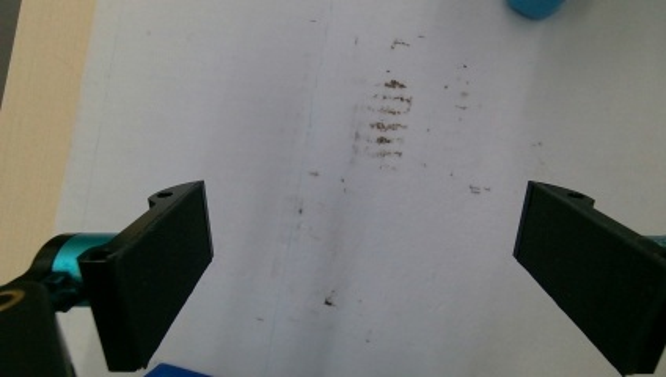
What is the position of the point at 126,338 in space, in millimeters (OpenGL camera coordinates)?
(-41, -30, -67)

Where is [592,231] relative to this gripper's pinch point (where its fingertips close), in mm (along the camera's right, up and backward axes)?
(48, -2, 39)

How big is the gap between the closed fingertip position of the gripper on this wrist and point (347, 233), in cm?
15.8

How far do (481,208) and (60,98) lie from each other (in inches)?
14.65

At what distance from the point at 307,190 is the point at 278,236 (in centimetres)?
4.3

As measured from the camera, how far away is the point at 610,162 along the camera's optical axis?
0.253m

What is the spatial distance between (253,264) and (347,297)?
80mm

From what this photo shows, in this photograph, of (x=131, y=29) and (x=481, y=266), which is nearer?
(x=481, y=266)

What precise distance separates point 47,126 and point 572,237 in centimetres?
38.9

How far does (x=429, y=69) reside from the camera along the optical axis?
0.870ft

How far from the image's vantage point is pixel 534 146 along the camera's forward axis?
258 mm

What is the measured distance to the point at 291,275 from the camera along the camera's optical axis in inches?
10.74

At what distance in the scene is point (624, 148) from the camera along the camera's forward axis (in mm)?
253

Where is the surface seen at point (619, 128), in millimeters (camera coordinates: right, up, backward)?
(214, 46, -253)

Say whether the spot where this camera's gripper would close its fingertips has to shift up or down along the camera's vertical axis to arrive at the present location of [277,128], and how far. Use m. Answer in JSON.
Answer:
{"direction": "up", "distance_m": 0.056}

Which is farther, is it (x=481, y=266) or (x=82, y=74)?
(x=82, y=74)

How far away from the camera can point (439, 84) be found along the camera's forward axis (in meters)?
0.264

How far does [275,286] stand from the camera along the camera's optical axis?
274 mm

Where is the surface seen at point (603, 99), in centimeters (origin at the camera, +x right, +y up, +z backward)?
(20.3, 6.7, -25.4)

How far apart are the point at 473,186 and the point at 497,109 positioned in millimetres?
62

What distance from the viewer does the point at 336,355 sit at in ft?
0.883

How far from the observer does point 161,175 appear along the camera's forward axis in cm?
28.4

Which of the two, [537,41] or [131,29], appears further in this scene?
[131,29]

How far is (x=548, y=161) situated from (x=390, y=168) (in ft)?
0.392

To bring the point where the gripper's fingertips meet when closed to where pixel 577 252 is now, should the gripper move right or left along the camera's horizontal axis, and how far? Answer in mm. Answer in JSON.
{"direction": "right", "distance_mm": 48}
